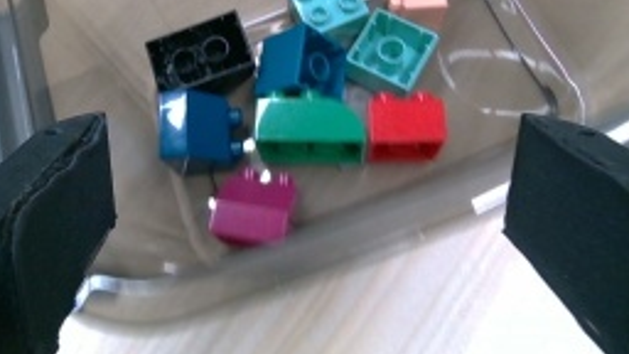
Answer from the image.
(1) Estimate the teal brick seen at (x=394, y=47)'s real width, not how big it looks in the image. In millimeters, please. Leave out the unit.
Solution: 32
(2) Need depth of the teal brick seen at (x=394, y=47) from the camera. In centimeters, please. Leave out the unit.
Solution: 25.2
